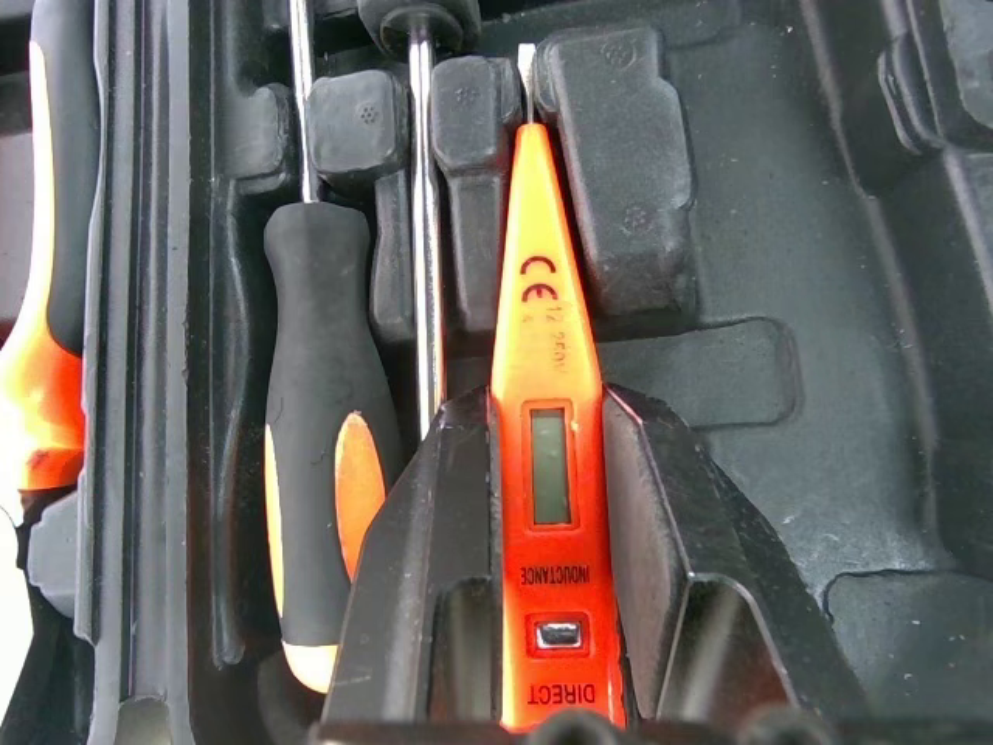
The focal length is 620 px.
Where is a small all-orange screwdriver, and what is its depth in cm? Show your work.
Position in the image: (546, 388)
Edge pixels: (490, 389), (600, 384)
Apparent span = √((600 - 490)² + (389 - 384)²) = 110 px
Actual span ≈ 1.6 cm
Depth = focal length × actual span / apparent span = 620 × 1.6 / 110 = 9.0 cm
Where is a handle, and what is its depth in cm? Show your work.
Position in the image: (329, 376)
Edge pixels: (331, 205), (333, 643)
Apparent span = √((333 - 331)² + (643 - 205)²) = 438 px
Actual span ≈ 7.2 cm
Depth = focal length × actual span / apparent span = 620 × 7.2 / 438 = 10.2 cm
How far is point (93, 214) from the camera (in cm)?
10.9
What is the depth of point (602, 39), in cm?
10.2
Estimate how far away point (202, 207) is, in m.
0.107
